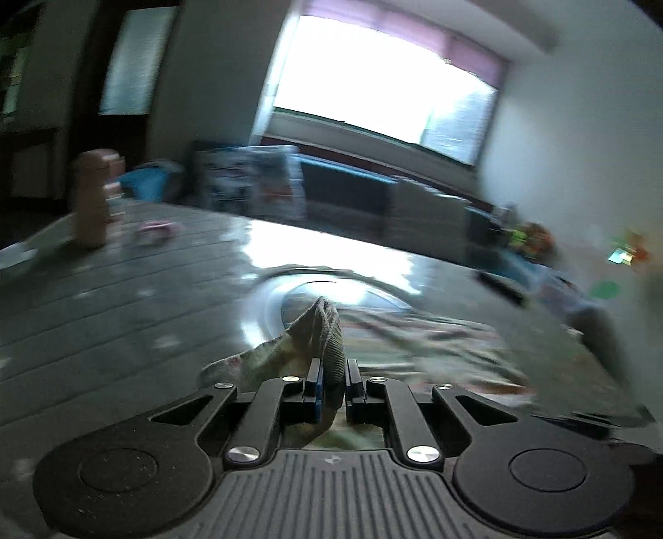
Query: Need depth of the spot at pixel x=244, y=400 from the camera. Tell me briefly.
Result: That's 10 cm.
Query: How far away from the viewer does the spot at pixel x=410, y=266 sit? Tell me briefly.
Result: Its depth is about 68 cm.
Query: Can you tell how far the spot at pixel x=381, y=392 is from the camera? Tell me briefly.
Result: Roughly 11 cm.
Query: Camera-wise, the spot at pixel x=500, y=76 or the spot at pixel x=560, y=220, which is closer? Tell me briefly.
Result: The spot at pixel x=560, y=220 is in front.
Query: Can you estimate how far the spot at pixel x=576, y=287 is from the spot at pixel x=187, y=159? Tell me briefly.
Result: I get 261 cm.
